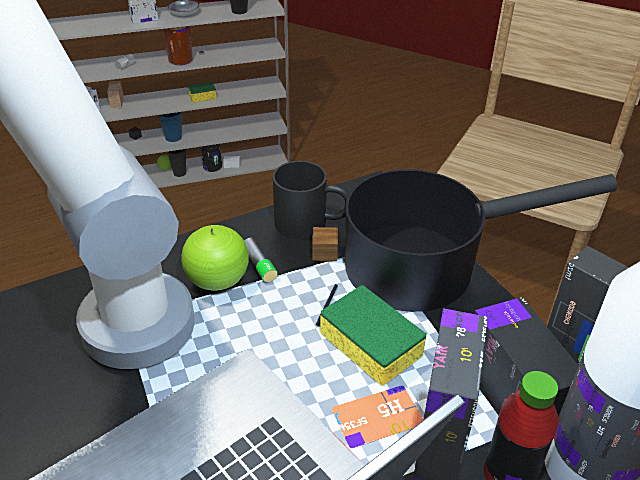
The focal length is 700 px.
Estimate how far from the lens the box at pixel x=447, y=382 is.
54.8cm
is the card at pixel x=377, y=416 further away than 50cm from cam
Yes
depth of the spot at pixel x=92, y=477
67.1cm
Which is farther from the spot the photo was taken from, the bottle at pixel x=524, y=430 or the spot at pixel x=636, y=63?
The spot at pixel x=636, y=63
